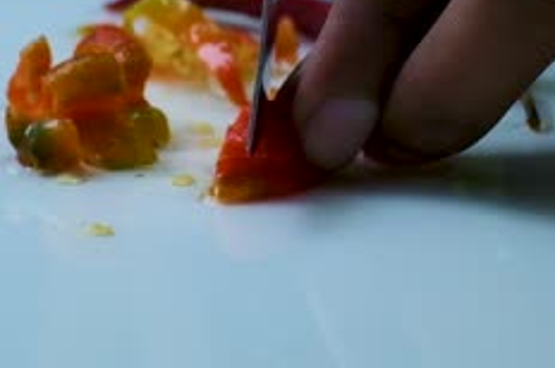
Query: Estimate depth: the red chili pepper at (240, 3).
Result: 67.0cm
